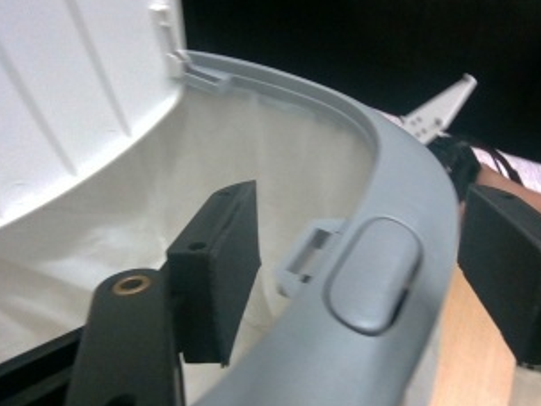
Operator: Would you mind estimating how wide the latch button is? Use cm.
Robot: roughly 1.9 cm
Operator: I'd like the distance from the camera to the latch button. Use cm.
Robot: roughly 11.1 cm
